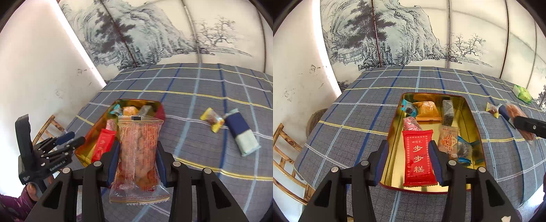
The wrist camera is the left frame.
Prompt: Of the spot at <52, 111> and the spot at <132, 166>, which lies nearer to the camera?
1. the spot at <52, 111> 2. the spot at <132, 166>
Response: 2.

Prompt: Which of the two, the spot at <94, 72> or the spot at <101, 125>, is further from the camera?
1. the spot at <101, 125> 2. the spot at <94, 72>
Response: 2.

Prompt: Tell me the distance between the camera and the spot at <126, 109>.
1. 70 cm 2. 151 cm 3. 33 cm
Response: 3.

